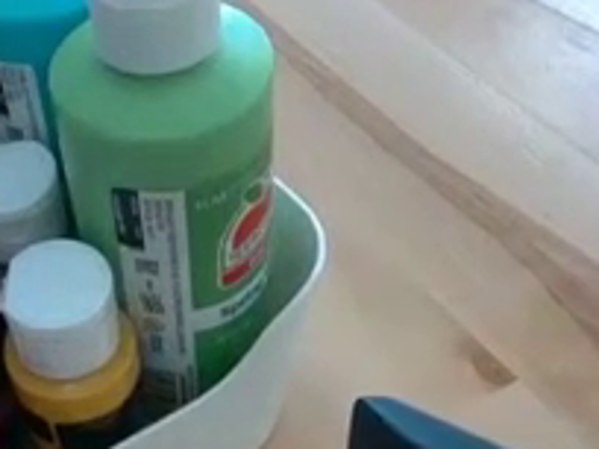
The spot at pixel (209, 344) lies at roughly 25.2cm from the camera.
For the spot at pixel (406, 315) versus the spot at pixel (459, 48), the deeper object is the spot at pixel (459, 48).
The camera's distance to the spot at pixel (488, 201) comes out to 37.9cm.
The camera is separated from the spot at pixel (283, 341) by 25.7cm.
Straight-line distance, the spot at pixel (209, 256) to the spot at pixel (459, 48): 24.1cm.
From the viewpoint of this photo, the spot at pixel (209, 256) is 22.7cm away.
